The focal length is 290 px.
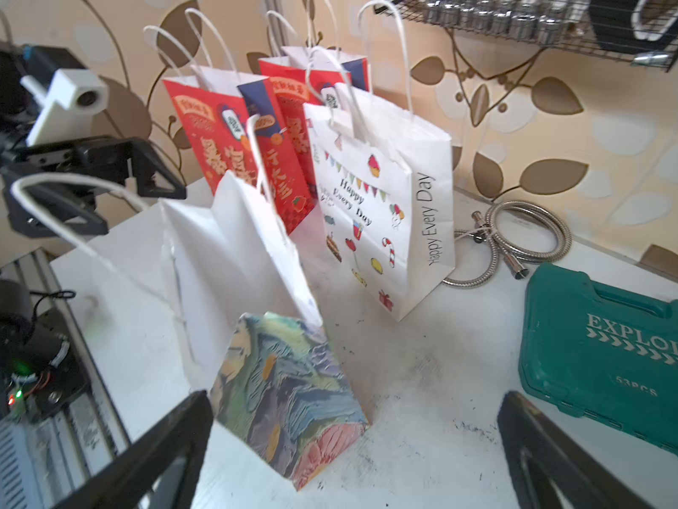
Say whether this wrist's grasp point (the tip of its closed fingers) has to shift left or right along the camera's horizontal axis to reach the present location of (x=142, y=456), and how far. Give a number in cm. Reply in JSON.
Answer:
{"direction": "left", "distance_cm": 5.2}

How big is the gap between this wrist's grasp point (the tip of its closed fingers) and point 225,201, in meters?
0.227

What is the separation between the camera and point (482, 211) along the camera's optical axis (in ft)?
1.885

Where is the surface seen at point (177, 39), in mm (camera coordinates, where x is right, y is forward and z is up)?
(-374, 676, 467)

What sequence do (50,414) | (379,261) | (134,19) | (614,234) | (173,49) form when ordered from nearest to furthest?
(379,261)
(50,414)
(614,234)
(134,19)
(173,49)

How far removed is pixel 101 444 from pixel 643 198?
905mm

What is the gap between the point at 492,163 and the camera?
1.899 ft

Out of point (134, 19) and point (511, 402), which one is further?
point (134, 19)

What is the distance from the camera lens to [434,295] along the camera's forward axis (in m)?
0.472

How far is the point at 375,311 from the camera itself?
469mm

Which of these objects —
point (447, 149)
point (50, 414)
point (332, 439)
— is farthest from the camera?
point (50, 414)

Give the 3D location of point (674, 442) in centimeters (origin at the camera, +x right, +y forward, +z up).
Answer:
(37.0, 29.6, -19.4)

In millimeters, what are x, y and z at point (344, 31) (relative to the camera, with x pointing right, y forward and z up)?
(15, 644, 476)

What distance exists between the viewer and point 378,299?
473 mm

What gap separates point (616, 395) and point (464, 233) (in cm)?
30.3

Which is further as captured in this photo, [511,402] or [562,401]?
[562,401]

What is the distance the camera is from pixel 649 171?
1.423 feet

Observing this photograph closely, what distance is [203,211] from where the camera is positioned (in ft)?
0.901

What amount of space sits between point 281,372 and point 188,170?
2.533ft

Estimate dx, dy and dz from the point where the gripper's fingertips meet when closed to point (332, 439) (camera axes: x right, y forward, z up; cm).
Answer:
(-1.2, 22.8, -14.5)

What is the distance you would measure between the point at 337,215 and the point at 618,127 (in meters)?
0.467

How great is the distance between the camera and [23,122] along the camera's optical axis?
27.8 cm

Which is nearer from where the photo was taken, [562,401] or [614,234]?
[562,401]

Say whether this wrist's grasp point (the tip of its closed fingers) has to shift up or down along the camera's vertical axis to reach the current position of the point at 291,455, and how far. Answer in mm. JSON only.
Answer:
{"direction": "down", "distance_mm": 130}

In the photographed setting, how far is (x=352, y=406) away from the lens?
29.3 cm

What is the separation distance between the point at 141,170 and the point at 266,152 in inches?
8.47

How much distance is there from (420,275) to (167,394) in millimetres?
411
